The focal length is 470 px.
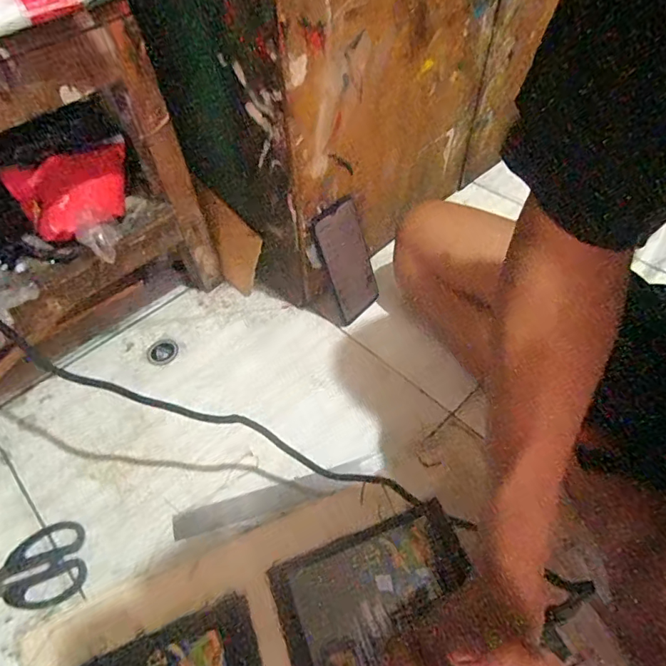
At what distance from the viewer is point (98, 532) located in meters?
0.47

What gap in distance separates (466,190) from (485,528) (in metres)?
0.56

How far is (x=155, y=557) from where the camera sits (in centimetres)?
45.4

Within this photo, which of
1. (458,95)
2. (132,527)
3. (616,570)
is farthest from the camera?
(458,95)

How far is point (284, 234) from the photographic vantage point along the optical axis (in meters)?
0.57

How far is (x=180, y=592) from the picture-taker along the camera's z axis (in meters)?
0.41

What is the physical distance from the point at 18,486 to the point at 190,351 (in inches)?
9.09

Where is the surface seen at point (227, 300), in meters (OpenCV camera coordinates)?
(-0.146, -0.045, 0.658)

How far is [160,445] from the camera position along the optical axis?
20.82 inches

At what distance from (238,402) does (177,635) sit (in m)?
0.24

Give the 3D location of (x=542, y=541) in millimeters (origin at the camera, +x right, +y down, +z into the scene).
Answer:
(181, 180, 409)

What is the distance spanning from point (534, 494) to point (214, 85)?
49.8 centimetres

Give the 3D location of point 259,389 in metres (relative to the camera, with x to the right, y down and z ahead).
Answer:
(-0.089, 0.069, 0.573)

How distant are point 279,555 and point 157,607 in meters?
0.11

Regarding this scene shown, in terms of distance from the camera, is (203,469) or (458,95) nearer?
(203,469)

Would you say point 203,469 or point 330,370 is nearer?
point 203,469

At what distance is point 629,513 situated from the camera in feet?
1.33

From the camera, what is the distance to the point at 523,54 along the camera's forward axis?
25.45 inches

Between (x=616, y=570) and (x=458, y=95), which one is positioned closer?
(x=616, y=570)

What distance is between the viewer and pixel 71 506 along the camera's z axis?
0.49 metres

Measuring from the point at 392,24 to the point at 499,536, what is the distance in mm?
506

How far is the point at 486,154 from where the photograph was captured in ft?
2.52

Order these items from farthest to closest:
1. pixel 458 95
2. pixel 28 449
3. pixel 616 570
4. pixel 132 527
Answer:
1. pixel 458 95
2. pixel 28 449
3. pixel 132 527
4. pixel 616 570
